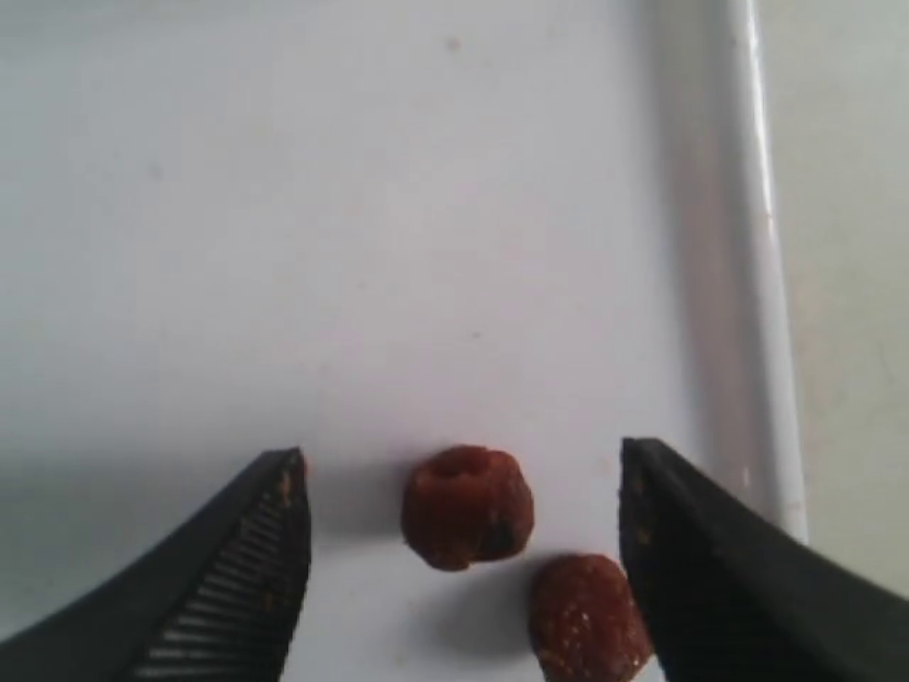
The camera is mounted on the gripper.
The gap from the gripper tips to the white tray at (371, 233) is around 54 mm.
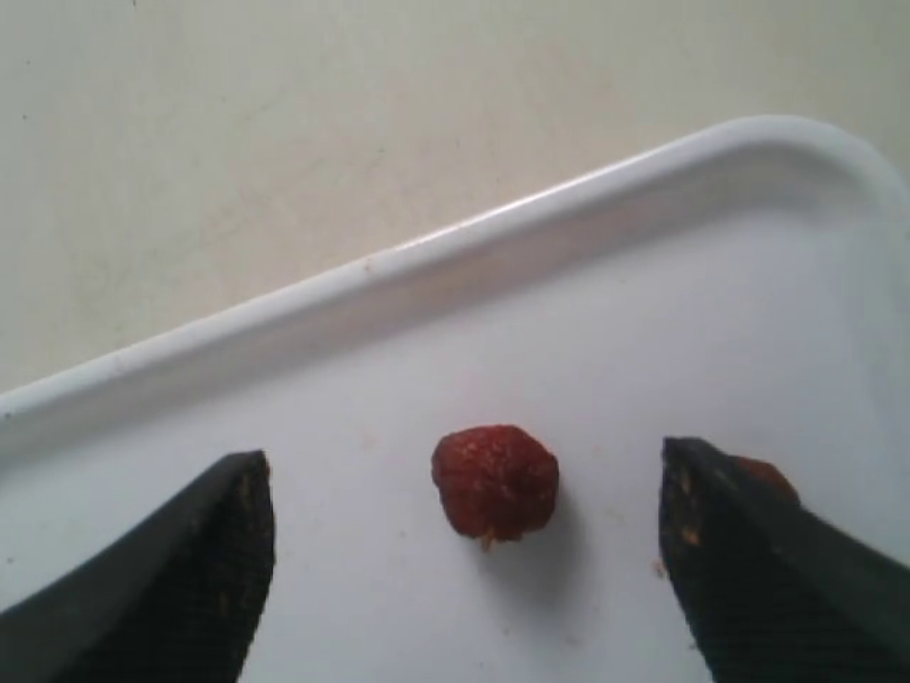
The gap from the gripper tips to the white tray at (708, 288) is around 80 mm.
